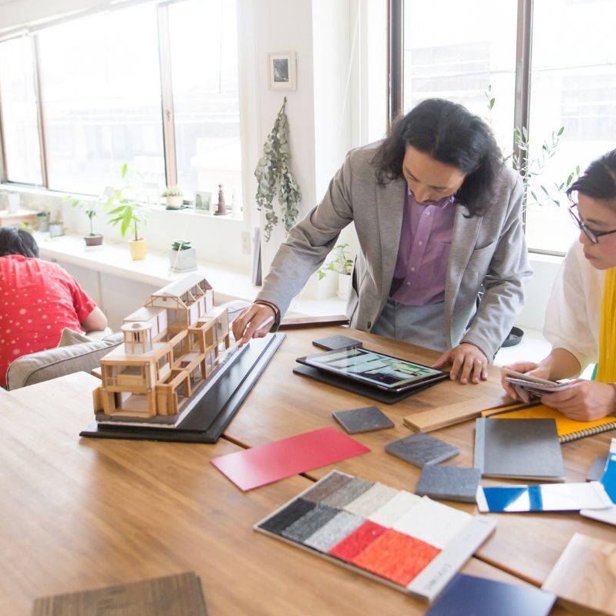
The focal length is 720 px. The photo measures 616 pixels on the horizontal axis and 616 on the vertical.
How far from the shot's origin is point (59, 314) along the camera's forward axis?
2.90m

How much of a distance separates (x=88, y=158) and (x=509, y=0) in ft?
12.3

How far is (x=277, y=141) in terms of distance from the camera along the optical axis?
3.68m

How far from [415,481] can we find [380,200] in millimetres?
977

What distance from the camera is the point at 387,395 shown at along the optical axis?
1.60 metres

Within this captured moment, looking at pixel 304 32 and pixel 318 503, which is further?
pixel 304 32

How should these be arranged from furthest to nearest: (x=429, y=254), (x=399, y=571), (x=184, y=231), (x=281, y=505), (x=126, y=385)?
(x=184, y=231)
(x=429, y=254)
(x=126, y=385)
(x=281, y=505)
(x=399, y=571)

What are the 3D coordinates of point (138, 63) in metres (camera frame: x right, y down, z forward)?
(-1.20, -1.73, 5.02)

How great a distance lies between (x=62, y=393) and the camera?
1.70 metres

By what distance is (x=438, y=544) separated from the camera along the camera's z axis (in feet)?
3.46

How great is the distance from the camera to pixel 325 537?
108 cm

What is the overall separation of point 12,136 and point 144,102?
2365mm

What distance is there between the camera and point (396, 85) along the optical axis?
3700 millimetres

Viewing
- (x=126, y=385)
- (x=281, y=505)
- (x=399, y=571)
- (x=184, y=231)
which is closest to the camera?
(x=399, y=571)

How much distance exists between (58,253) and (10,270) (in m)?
2.42

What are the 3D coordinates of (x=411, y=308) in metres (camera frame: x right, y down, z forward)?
(0.30, 0.00, 2.12)

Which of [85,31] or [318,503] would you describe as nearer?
[318,503]

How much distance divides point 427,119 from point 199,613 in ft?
4.21

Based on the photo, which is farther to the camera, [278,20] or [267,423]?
[278,20]

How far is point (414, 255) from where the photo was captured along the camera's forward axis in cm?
205

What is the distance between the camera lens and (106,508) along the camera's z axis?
120cm

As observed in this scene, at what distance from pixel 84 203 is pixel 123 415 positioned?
14.9 feet

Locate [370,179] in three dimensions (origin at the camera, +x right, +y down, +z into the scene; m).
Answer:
(0.18, -0.37, 2.02)
